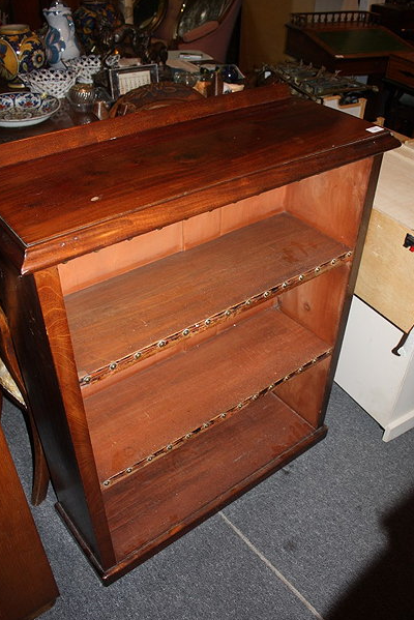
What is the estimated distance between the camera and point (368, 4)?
450cm

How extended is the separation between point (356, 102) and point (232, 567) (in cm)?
183

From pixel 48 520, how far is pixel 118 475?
570 millimetres

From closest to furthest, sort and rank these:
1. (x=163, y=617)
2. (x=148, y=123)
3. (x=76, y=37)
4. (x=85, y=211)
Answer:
1. (x=85, y=211)
2. (x=148, y=123)
3. (x=163, y=617)
4. (x=76, y=37)

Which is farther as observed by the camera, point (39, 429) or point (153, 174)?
point (39, 429)

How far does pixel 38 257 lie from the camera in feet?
2.59

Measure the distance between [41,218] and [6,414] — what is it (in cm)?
132

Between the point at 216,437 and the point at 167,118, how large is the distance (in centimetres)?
104

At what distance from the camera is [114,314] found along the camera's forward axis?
1158mm

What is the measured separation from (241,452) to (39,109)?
1.22 metres

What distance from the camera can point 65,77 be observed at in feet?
5.39

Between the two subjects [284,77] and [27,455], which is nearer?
[27,455]

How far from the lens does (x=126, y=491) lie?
1591 millimetres

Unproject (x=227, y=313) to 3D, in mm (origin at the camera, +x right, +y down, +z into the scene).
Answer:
(45, 7, 1178)

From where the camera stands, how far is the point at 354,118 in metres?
1.27

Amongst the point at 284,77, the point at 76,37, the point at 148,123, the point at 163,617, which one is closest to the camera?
the point at 148,123

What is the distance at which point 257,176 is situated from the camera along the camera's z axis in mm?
1008

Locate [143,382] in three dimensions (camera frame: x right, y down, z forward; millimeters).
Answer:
(-176, 201, 1453)

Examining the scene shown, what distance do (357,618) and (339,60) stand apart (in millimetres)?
2967

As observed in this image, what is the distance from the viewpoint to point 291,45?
364cm

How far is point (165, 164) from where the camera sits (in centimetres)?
103

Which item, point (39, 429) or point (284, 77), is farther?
point (284, 77)

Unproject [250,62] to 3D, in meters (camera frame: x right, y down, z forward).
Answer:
(0.42, -2.34, 4.92)
